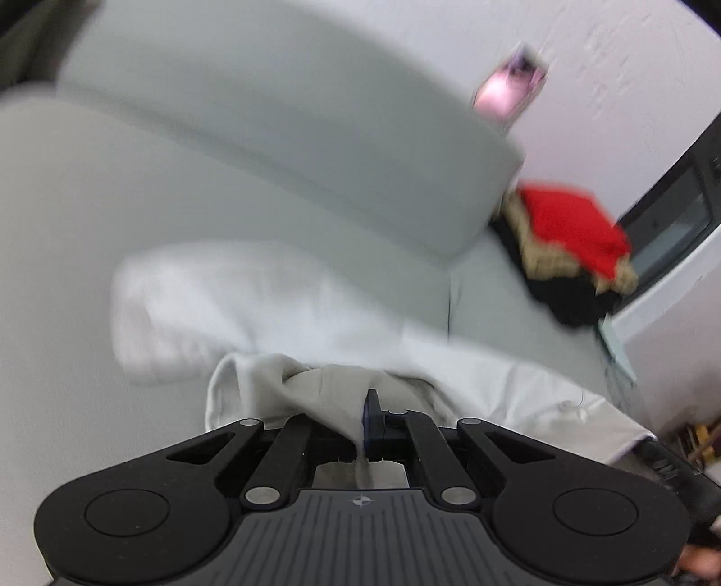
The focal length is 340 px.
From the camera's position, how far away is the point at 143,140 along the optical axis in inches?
13.85

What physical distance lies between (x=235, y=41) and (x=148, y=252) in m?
0.329

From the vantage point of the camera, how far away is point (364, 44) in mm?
361

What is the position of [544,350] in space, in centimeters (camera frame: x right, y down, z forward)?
(25.3, 5.1, 43.1)

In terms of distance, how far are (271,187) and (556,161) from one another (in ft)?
1.763

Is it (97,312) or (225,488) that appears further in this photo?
(97,312)

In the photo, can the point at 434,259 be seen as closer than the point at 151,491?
No

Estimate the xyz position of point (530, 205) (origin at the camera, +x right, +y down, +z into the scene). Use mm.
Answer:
(280, -188, 507)

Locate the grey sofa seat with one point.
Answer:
(67, 225)

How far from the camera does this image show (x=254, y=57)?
34.4 centimetres

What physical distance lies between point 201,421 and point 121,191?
27.3 centimetres

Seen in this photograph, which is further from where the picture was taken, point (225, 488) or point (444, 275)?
point (444, 275)

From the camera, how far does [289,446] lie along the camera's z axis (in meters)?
0.080

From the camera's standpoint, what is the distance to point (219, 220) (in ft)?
1.120

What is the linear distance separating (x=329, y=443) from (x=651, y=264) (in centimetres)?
126.9

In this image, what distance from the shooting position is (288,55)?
0.350m

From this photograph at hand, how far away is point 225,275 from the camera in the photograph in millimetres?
287

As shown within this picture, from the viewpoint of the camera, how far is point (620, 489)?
5.0 centimetres
